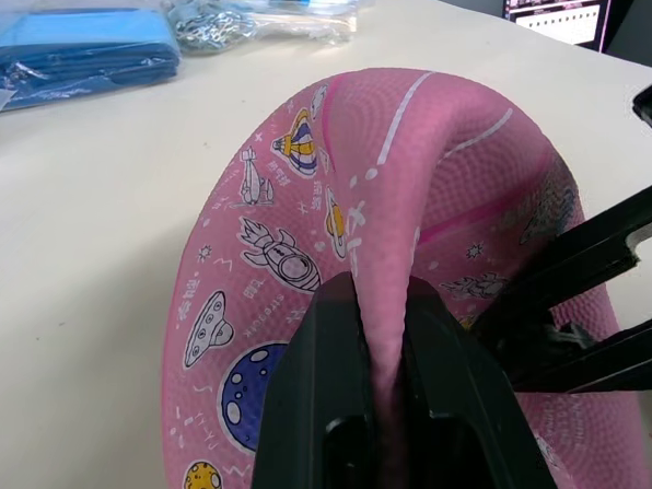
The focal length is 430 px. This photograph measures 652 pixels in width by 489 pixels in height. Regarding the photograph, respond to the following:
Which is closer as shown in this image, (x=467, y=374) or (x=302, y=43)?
(x=467, y=374)

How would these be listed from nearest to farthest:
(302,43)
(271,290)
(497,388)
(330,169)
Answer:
(497,388) < (330,169) < (271,290) < (302,43)

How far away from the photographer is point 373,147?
7.2 cm

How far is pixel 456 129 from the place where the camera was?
83 millimetres

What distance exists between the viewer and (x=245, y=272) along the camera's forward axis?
124 mm

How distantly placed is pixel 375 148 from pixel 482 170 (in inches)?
1.51

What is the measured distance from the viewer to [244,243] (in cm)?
12.8

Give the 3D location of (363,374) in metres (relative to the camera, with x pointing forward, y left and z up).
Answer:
(0.060, -0.005, -0.018)

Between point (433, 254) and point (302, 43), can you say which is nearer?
point (433, 254)

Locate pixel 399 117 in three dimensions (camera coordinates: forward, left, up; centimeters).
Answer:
(7.3, -1.3, 2.1)

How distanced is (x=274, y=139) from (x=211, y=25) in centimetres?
39.8

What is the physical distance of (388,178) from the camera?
0.068 metres

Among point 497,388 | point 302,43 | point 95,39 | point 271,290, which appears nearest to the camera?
point 497,388

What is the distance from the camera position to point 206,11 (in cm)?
46.1

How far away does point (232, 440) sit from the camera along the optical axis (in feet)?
0.330

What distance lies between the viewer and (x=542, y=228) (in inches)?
4.60

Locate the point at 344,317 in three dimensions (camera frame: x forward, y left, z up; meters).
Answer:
(0.068, -0.003, -0.012)

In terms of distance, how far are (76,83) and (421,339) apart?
435 mm

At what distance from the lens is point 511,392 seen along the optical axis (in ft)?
0.199

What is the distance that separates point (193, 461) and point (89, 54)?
39.9 centimetres

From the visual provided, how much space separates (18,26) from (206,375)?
0.415m

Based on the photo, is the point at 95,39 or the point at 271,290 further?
the point at 95,39
